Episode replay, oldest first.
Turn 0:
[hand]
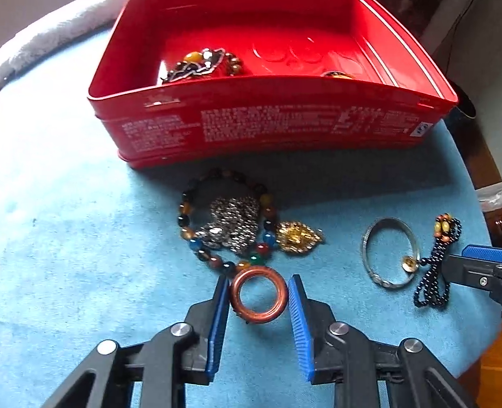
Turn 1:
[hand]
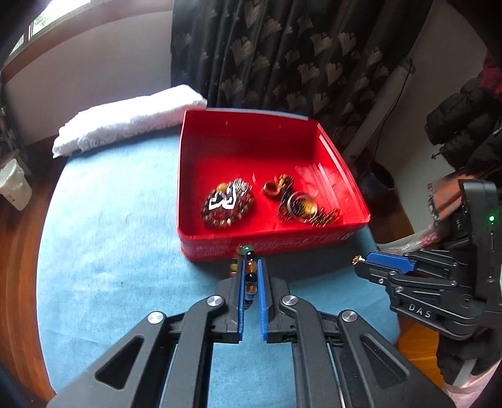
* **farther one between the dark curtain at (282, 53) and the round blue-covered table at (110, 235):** the dark curtain
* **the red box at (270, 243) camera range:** 21.1 cm
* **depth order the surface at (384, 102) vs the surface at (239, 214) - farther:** the surface at (384, 102)
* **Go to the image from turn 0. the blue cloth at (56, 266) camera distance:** 12.9 cm
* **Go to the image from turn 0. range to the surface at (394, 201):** 16.5 cm
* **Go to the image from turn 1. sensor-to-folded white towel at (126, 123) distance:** 27.6 cm
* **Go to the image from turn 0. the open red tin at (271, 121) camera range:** 13.7 cm
